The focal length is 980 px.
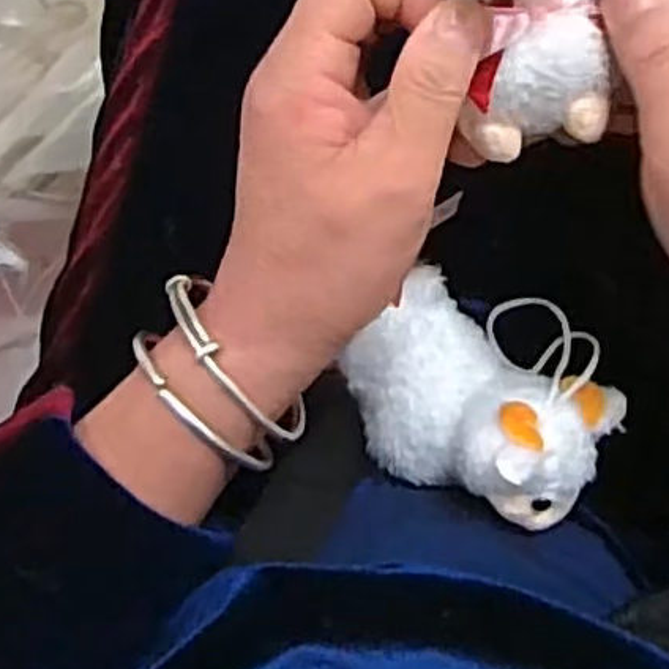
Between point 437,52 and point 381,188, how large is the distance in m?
0.04

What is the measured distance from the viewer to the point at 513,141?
0.31 m

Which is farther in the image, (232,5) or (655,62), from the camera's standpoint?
(232,5)

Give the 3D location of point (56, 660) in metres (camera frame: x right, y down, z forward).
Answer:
(-0.091, 0.106, 0.336)

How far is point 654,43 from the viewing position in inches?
11.02

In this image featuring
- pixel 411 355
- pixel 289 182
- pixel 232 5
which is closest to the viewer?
pixel 289 182

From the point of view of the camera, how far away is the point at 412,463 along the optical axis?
0.40m

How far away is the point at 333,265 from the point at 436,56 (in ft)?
0.22

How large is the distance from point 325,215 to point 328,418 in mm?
157

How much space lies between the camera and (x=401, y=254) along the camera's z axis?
11.47 inches

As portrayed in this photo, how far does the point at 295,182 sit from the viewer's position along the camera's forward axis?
11.01 inches

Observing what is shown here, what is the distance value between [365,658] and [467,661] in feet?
0.12

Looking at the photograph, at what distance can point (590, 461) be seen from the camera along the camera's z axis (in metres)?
0.37

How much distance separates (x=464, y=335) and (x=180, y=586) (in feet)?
0.47

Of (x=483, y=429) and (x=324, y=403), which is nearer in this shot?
(x=483, y=429)

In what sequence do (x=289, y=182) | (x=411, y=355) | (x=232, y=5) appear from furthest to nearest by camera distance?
(x=411, y=355) > (x=232, y=5) > (x=289, y=182)

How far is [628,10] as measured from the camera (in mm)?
287

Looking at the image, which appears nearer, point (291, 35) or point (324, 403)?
point (291, 35)

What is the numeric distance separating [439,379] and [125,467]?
131 millimetres

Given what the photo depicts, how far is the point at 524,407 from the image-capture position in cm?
36.8

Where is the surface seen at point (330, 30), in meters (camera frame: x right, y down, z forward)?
(-0.001, -0.088, 0.279)

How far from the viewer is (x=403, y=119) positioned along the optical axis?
277mm

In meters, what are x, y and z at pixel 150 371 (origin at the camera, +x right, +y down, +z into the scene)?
(-0.058, 0.011, 0.316)
